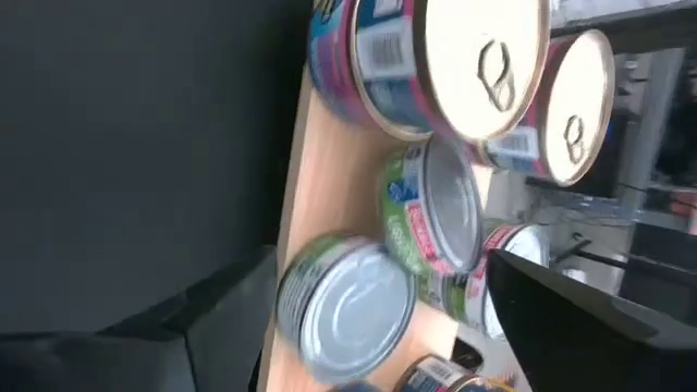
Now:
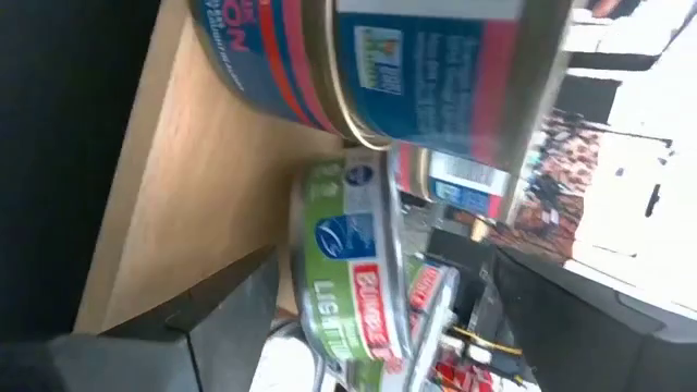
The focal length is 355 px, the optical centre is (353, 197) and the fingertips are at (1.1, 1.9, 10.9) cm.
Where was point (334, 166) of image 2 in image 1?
[401, 151]
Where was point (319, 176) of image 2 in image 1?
[392, 158]
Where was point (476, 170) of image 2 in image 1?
[516, 142]
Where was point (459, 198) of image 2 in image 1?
[514, 165]
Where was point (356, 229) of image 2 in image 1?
[408, 184]
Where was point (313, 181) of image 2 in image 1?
[388, 161]
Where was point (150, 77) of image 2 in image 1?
[300, 121]
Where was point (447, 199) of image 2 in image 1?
[507, 168]
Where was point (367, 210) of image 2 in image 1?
[415, 172]
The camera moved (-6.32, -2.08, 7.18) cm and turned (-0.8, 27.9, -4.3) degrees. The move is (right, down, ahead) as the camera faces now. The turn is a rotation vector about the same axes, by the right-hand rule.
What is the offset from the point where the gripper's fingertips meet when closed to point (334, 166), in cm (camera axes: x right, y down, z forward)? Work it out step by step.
Match in image 1: (401, 151)
Lens distortion: small
Without the rotation = (401, 151) rotated by (0.8, -27.9, 4.3) degrees = (226, 140)
Parallax in x = 226 - 334 = -108 px
Pixels from centre = 226 - 353 = -127 px
Depth = (focal length * move right - pixels from centre * move ahead) / parallax = (355 * (-6.32) - (-127) * 7.18) / (-108) = (-2243.6 - (-911.86)) / (-108) = -1331.74 / (-108) = 12.3 cm
Right of the camera = (x - centre x) * depth / focal length = (334 - 353) * 12.3 / 355 = -0.7 cm
Down from the camera = (y - centre y) * depth / focal length = (166 - 197) * 12.3 / 355 = -1.1 cm
Offset = (right, down, depth) - fingertips = (-0.7, -1.1, 12.3) - (1.1, 1.9, 10.9) = (-1.8, -3.0, 1.4) cm
Between the fingers? no
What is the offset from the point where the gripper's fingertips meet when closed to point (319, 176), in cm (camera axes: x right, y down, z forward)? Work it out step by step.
Match in image 1: (392, 158)
Lens distortion: small
Without the rotation = (392, 158) rotated by (0.8, -27.9, 4.3) degrees = (216, 146)
Parallax in x = 216 - 319 = -103 px
Pixels from centre = 216 - 353 = -137 px
Depth = (focal length * move right - pixels from centre * move ahead) / parallax = (355 * (-6.32) - (-137) * 7.18) / (-103) = (-2243.6 - (-983.66)) / (-103) = -1259.94 / (-103) = 12.2 cm
Right of the camera = (x - centre x) * depth / focal length = (319 - 353) * 12.2 / 355 = -1.2 cm
Down from the camera = (y - centre y) * depth / focal length = (176 - 197) * 12.2 / 355 = -0.7 cm
Offset = (right, down, depth) - fingertips = (-1.2, -0.7, 12.2) - (1.1, 1.9, 10.9) = (-2.3, -2.6, 1.3) cm
Between the fingers? no
